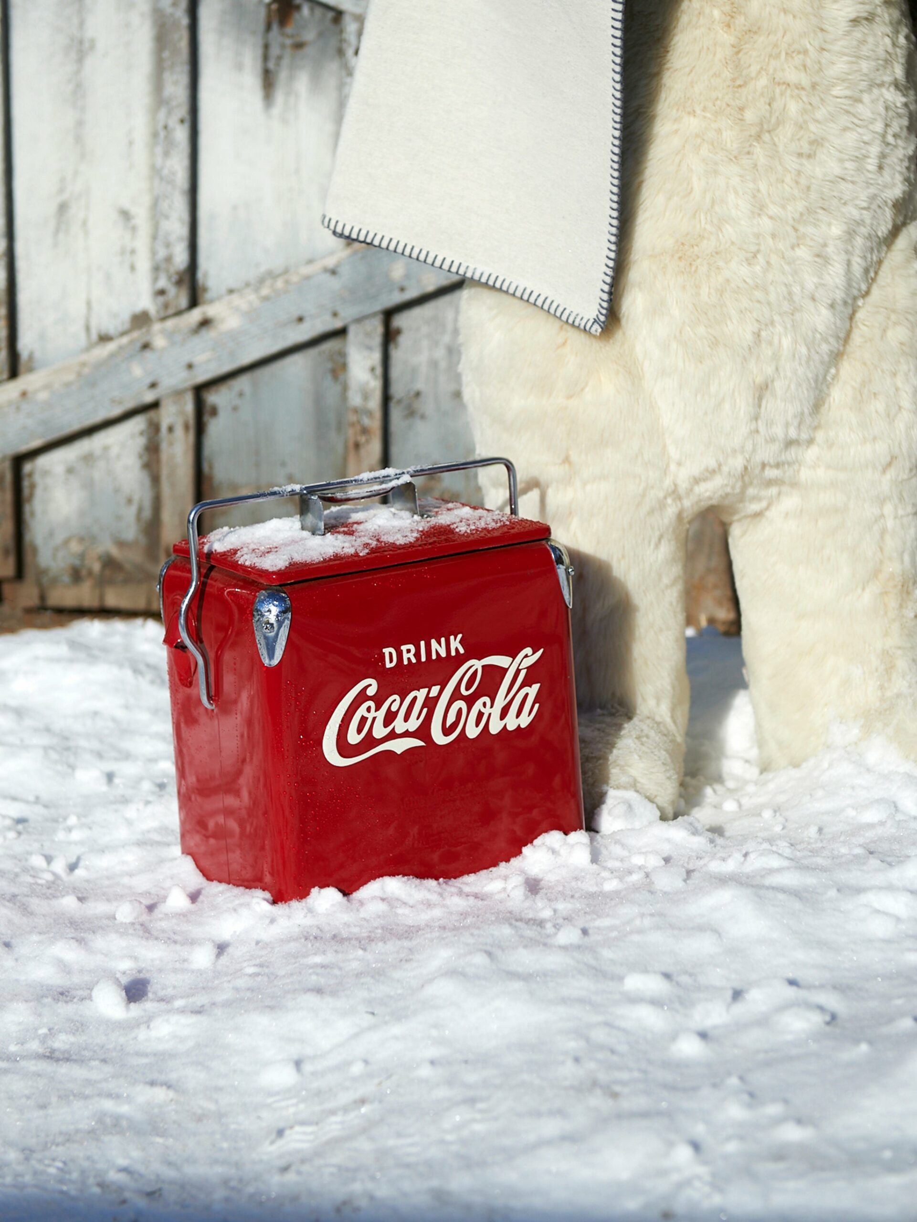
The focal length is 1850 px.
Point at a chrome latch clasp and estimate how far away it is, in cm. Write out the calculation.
Location: (271, 625)
Opposite edges: (269, 665), (273, 590)
Apparent size = sqrt((273 - 269)**2 + (665 - 590)**2) = 75 px
True size ~ 6.7 cm
Depth = focal length * true size / apparent size = 1850 * 6.7 / 75 = 165.3 cm
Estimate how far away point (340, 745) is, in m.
1.72
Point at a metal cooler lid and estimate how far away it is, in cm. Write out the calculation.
Location: (360, 540)
Opposite edges: (180, 555), (547, 526)
Apparent size = sqrt((547 - 180)**2 + (555 - 526)**2) = 368 px
True size ~ 35.5 cm
Depth = focal length * true size / apparent size = 1850 * 35.5 / 368 = 178.5 cm
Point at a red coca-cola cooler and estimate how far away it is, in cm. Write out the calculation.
Location: (369, 686)
Opposite edges: (179, 770), (571, 598)
Apparent size = sqrt((571 - 179)**2 + (770 - 598)**2) = 428 px
True size ~ 41.0 cm
Depth = focal length * true size / apparent size = 1850 * 41.0 / 428 = 177.2 cm
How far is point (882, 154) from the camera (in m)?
1.82
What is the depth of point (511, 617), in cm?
178.7
